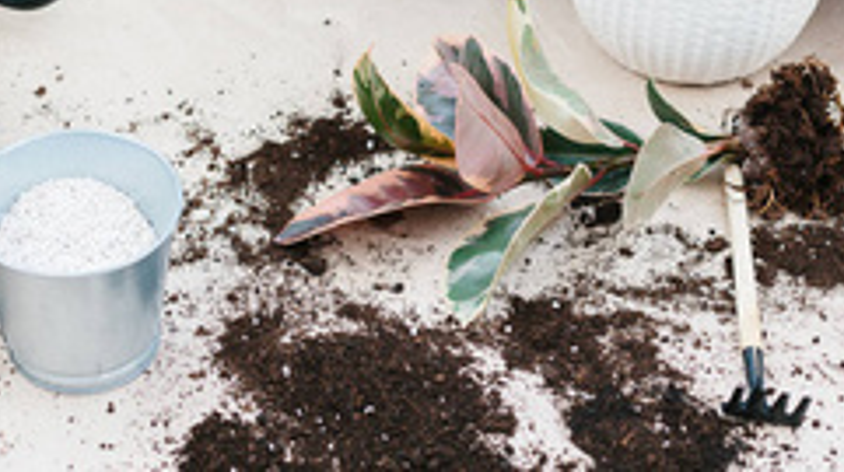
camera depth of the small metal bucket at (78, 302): 1.41 m
